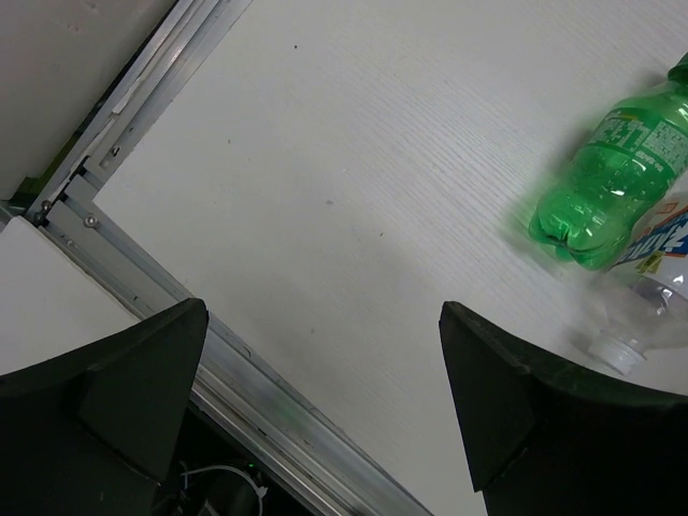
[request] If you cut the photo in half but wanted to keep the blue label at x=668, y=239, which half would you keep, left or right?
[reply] right
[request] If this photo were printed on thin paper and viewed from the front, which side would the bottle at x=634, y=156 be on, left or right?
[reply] right
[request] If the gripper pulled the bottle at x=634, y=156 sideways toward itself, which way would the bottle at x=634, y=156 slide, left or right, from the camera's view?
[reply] left
